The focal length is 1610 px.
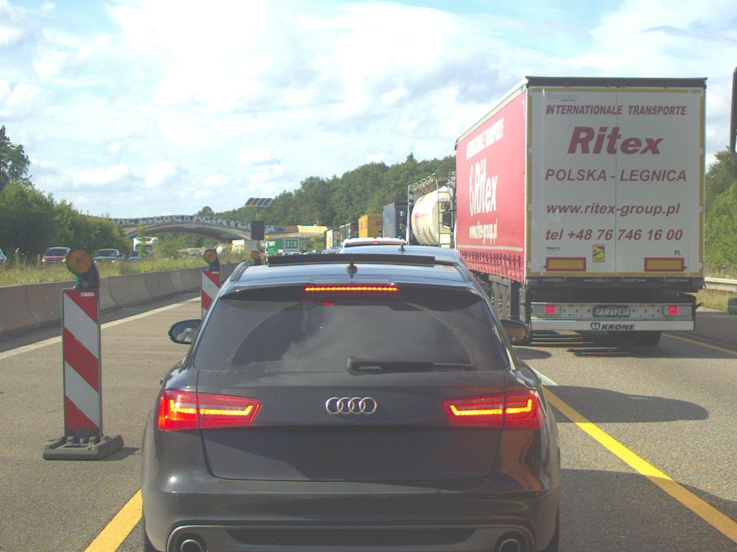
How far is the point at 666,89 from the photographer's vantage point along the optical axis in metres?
22.5

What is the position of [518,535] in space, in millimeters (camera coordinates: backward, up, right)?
(-6413, -1026, 596)

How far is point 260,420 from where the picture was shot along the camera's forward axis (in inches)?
254

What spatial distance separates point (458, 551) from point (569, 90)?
54.9ft

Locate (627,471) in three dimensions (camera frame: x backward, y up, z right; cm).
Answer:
(-1124, -136, 181)

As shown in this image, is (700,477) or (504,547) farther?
(700,477)

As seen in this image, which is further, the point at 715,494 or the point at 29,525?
the point at 715,494

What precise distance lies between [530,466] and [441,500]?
1.29 feet

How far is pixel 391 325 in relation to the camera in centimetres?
648

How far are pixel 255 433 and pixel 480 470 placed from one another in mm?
905

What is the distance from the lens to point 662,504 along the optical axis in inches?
384

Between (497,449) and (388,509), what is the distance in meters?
0.50

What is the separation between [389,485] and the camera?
6.39 meters

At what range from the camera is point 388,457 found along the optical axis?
6.36 metres

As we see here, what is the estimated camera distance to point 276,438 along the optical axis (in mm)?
6474

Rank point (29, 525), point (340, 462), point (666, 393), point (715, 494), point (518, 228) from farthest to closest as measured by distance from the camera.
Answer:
point (518, 228)
point (666, 393)
point (715, 494)
point (29, 525)
point (340, 462)

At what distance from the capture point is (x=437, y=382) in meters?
6.53

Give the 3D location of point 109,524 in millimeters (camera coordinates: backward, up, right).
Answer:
(-8851, -1352, -1417)

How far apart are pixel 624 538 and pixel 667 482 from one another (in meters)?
2.17

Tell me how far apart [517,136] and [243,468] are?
66.1 ft

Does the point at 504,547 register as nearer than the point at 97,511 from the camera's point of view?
Yes

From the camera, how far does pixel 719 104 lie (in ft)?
74.1

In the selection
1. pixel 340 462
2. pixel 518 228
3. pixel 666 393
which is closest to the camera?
pixel 340 462
